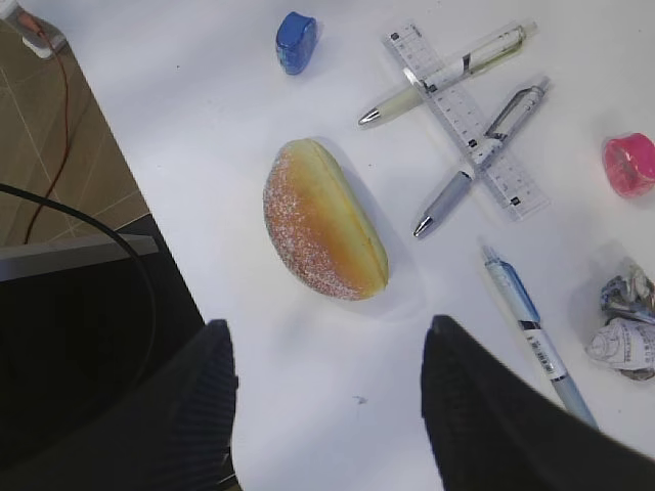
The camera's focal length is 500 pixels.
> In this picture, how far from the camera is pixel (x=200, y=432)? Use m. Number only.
0.091
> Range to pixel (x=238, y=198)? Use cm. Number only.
37.3
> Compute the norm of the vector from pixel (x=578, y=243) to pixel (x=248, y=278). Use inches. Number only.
9.1
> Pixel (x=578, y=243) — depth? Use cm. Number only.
34.5
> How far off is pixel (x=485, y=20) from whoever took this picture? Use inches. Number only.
15.1
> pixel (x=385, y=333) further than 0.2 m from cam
Yep
